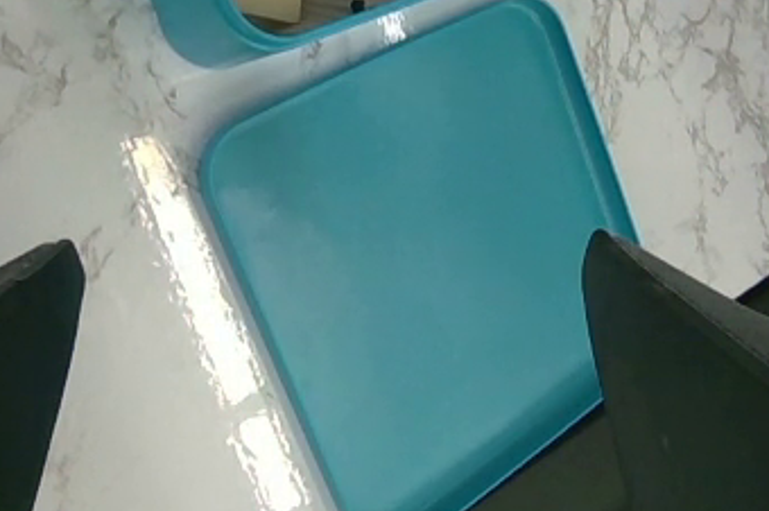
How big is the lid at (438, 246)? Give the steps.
True size: about 18.9 cm
Endpoints: (361, 63), (528, 457)
Apparent size = sqrt((528 - 361)^2 + (457 - 63)^2) = 428 px
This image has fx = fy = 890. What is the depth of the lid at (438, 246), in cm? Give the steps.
Depth = focal length * true size / apparent size = 890 * 18.9 / 428 = 39.3 cm
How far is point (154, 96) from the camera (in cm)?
32.1
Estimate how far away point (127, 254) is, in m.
0.314
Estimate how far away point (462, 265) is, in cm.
38.4
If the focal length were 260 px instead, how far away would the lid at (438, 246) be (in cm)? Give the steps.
Depth = focal length * true size / apparent size = 260 * 18.9 / 428 = 11.5 cm
